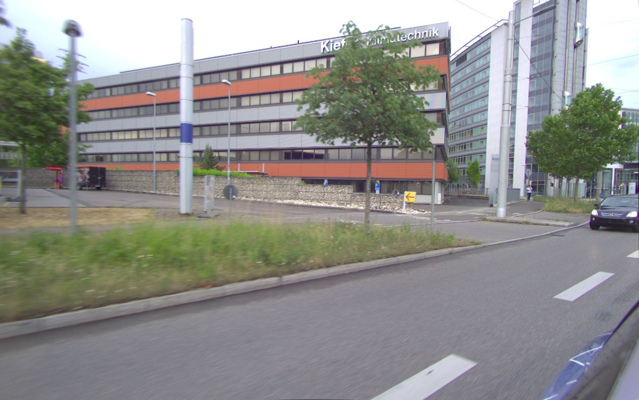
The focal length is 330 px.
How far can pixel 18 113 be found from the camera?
10.0 m

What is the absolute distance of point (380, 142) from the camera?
10.7 m

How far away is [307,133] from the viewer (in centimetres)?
845

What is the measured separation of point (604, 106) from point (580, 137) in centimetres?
310

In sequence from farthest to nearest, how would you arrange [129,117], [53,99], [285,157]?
[129,117], [285,157], [53,99]

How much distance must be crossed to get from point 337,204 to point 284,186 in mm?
4925

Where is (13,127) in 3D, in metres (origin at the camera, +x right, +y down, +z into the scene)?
(-9.20, -2.02, 10.09)

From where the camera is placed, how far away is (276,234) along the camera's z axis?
310 inches

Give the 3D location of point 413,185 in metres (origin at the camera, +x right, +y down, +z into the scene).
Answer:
(12.26, -1.31, 41.31)

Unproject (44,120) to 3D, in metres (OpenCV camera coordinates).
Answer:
(-8.31, -2.22, 10.15)

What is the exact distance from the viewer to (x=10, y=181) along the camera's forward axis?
108 ft

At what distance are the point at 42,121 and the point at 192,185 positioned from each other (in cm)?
478

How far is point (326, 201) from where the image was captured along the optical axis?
75.9 feet

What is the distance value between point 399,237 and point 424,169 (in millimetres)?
32702

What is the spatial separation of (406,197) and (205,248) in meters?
16.2

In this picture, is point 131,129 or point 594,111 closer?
point 594,111

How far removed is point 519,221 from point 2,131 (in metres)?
21.5

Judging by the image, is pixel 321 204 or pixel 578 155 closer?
pixel 321 204

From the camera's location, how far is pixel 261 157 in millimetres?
49216

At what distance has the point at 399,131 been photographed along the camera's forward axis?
27.1 ft

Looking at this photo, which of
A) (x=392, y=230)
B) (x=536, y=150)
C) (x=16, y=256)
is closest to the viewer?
(x=16, y=256)

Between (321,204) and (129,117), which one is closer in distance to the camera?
(321,204)

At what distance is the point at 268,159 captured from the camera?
1911 inches
